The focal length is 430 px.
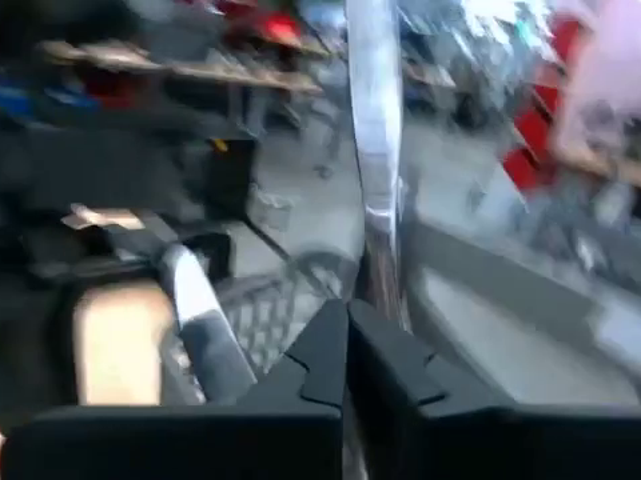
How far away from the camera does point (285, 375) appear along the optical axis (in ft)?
0.22

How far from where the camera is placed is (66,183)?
0.548 feet

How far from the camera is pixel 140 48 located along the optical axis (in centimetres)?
246.6

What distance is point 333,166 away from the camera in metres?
3.83

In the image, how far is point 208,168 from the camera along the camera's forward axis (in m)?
2.25

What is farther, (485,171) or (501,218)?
(485,171)

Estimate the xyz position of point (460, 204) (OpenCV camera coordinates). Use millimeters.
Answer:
(1163, -296, 3660)

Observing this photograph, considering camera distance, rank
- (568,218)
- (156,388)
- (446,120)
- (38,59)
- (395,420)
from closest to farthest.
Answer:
(395,420)
(38,59)
(156,388)
(568,218)
(446,120)

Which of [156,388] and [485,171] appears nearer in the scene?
[156,388]

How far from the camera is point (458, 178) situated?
14.541 ft

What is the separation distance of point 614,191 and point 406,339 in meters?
2.68

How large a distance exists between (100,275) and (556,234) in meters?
2.46

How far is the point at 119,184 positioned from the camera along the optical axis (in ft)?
0.58

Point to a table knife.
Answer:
(374,147)

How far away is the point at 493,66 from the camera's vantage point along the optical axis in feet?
15.89

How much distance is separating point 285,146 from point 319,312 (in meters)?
4.25

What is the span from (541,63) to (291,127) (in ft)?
8.35

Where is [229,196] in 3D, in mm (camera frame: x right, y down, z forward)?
(-517, -244, 2415)
